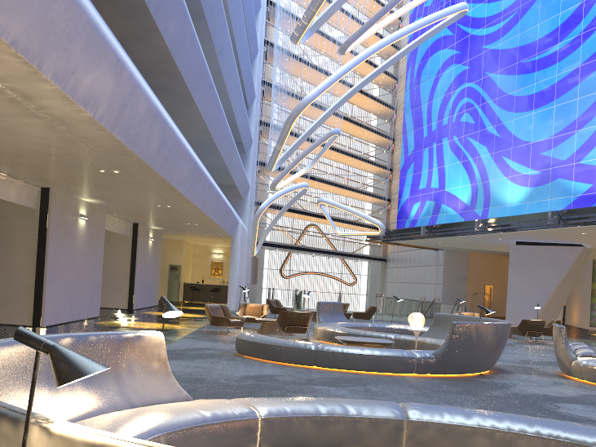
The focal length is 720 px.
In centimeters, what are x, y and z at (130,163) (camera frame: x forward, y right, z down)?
(1305, -303, -109)

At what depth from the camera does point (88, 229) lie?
20.9 m

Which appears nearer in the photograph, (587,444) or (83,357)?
(83,357)

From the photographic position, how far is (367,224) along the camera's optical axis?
5914 centimetres

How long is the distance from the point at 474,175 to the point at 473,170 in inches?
12.1

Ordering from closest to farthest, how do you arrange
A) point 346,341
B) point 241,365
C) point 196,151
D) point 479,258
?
point 241,365
point 346,341
point 196,151
point 479,258

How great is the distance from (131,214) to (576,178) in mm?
17119

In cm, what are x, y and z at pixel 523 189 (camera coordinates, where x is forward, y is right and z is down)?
(3209, 973, -143)

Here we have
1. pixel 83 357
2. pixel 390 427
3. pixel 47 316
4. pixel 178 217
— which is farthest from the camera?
pixel 178 217

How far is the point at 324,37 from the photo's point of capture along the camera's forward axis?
53.5 m

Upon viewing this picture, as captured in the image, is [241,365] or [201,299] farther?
[201,299]

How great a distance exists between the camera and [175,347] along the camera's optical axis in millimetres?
14485

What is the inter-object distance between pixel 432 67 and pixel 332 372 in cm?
3178

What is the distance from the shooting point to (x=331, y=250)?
5447cm

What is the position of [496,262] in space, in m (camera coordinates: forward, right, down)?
(50.92, 13.73, 2.72)

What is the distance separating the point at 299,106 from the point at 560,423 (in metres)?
20.4

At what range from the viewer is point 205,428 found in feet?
18.1

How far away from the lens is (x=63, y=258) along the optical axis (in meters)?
18.6

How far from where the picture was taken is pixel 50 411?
15.8ft

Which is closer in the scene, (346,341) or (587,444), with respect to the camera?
(587,444)

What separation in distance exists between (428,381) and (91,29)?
756 cm

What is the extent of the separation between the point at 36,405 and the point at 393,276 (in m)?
55.9

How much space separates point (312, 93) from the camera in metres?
25.8
